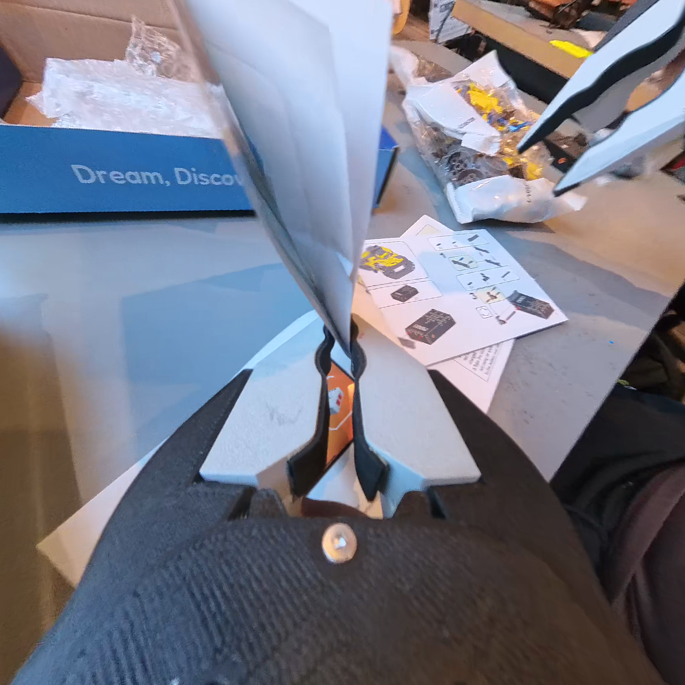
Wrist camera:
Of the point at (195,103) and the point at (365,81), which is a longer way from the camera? The more distant is the point at (195,103).
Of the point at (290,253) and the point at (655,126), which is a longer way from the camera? The more distant is the point at (655,126).
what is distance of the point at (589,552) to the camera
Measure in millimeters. About 238 mm from the camera.
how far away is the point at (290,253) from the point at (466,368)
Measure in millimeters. Close to 174 mm.
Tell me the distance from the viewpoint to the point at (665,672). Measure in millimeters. About 192 mm.
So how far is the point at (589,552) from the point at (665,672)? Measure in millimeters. It's about 66 mm.
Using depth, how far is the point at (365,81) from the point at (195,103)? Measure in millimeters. It comes to 202 mm.
